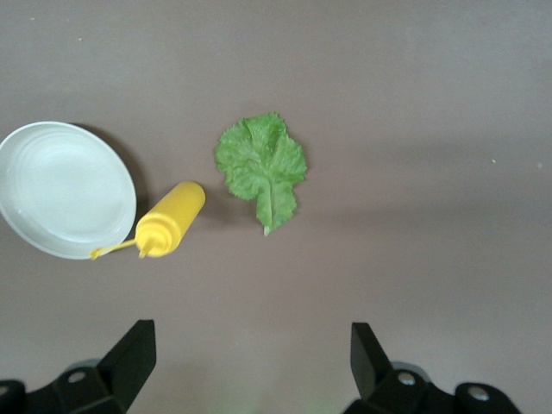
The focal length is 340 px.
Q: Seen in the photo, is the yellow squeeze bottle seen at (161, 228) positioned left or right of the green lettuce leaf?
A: Left.
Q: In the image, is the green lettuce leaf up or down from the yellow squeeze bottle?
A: Up.
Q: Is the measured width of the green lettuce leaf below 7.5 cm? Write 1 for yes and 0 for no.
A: 0
